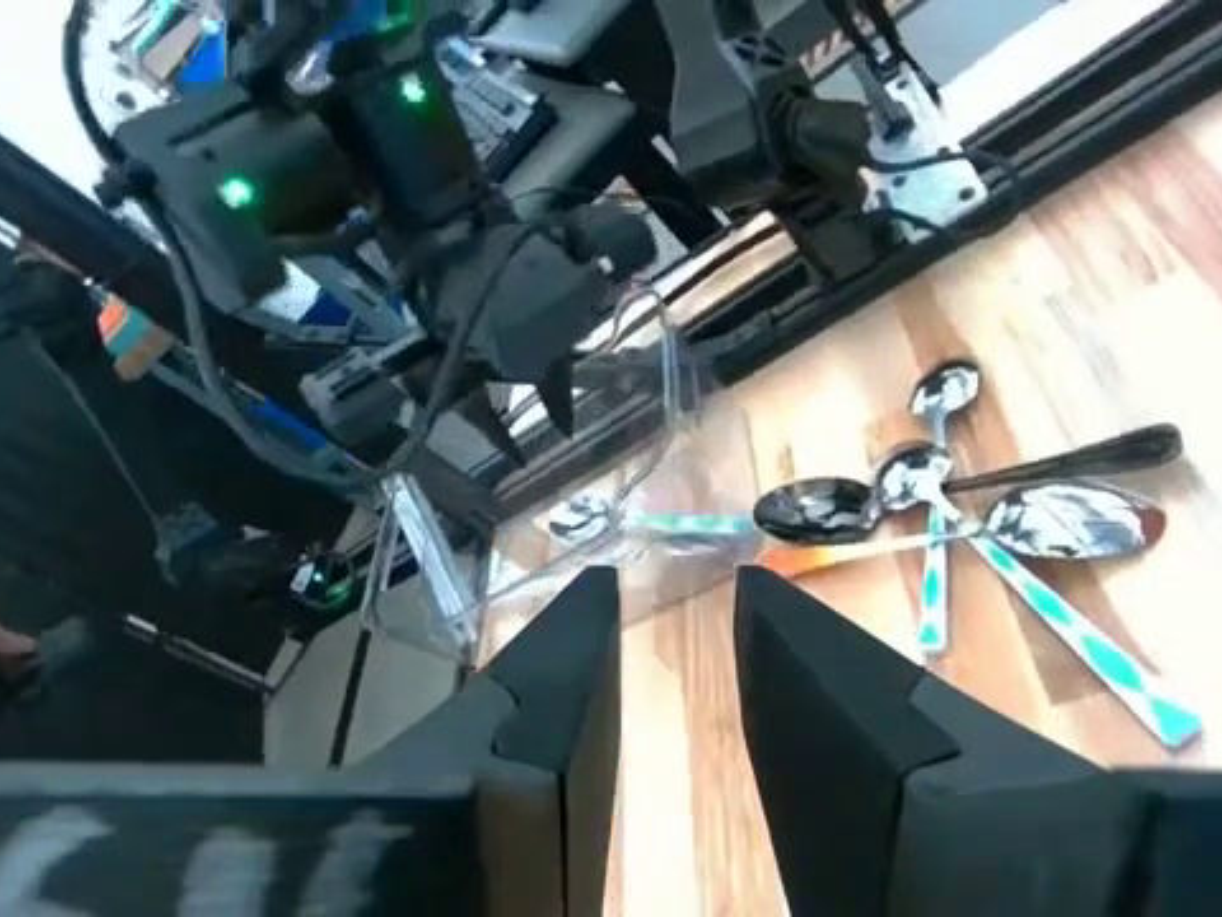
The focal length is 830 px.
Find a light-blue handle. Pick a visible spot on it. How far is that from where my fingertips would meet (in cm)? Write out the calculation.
Where the fingertips would meet: at (680, 604), depth ≈ 10.9 cm
Light-blue handle: at (1118, 671), depth ≈ 30.8 cm
Ahead = object depth - fingertip depth = 30.8 - 10.9 = 19.9 cm
Right of the fingertips ≈ 18.5 cm
Down from the fingertips ≈ 6.0 cm
Total distance = √(ahead² + right² + down²) = √(19.9² + 18.5² + 6.0²) = 27.8 cm
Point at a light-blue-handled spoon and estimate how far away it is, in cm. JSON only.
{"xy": [915, 469], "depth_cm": 42.4}
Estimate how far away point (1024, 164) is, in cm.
48.2
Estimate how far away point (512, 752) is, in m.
0.061
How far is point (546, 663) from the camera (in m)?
0.076
